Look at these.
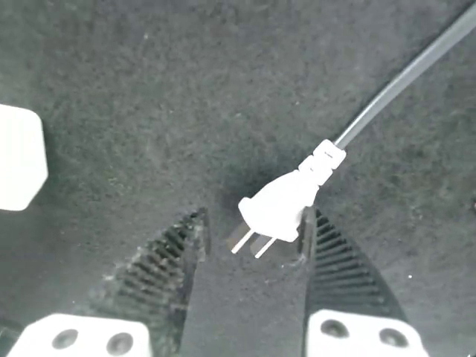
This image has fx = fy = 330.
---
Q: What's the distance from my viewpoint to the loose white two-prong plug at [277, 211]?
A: 0.114 m
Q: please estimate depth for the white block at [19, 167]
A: 0.106 m
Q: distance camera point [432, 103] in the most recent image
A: 0.100 m
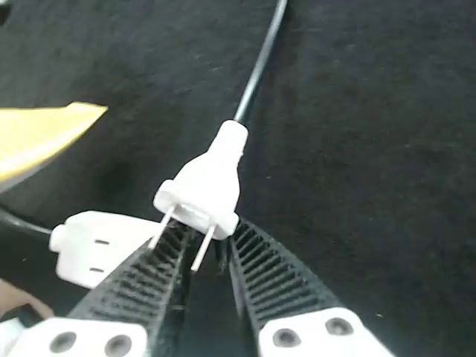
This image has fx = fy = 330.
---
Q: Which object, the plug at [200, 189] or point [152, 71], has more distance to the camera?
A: Point [152, 71]
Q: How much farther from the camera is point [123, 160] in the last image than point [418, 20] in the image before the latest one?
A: 0.067 m
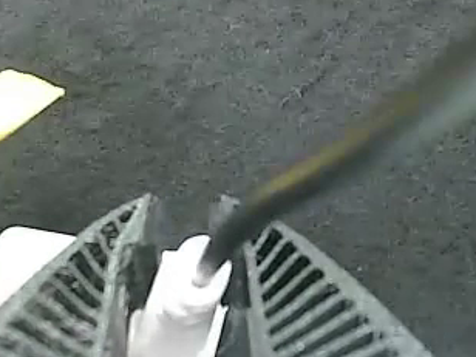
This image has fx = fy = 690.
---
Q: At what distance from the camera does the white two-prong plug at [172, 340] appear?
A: 0.128 m
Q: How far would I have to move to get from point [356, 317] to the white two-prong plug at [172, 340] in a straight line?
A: 0.041 m
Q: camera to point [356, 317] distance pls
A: 0.100 m
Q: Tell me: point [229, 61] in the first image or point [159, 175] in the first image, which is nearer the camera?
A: Point [229, 61] in the first image
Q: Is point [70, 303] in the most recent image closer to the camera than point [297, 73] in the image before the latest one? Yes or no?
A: Yes
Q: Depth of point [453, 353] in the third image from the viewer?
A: 0.143 m
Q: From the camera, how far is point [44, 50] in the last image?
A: 0.166 m
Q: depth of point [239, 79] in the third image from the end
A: 0.099 m
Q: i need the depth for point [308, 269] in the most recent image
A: 0.109 m
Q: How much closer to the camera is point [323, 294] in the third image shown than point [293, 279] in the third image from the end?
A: 0.039 m
